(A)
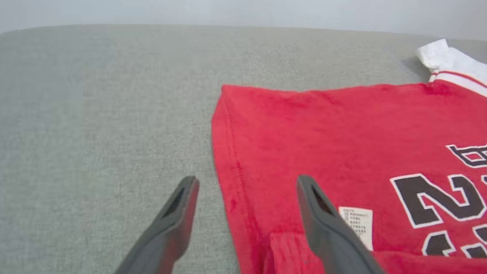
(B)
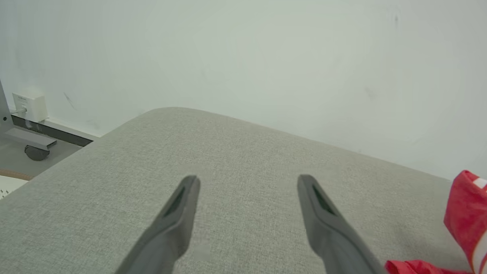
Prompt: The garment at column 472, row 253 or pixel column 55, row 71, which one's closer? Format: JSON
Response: {"answer": "garment at column 472, row 253"}

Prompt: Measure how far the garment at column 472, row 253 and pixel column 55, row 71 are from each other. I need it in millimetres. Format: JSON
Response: {"answer_mm": 1048}

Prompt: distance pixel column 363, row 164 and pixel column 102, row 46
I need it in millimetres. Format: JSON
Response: {"answer_mm": 748}

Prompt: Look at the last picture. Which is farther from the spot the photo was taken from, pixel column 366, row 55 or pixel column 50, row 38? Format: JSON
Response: {"answer": "pixel column 50, row 38"}

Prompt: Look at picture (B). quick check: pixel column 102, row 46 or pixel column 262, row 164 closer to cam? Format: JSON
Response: {"answer": "pixel column 262, row 164"}

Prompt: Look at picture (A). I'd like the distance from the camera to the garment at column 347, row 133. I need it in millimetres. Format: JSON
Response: {"answer_mm": 226}

